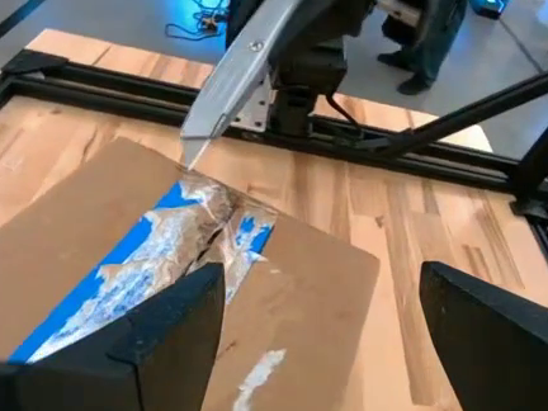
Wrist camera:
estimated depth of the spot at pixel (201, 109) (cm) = 27.9
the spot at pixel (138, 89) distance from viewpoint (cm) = 59.5
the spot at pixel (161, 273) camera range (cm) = 23.3
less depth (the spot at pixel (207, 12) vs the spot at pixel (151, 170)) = spot at pixel (151, 170)
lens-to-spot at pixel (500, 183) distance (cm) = 60.4
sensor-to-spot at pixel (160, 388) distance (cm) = 6.6
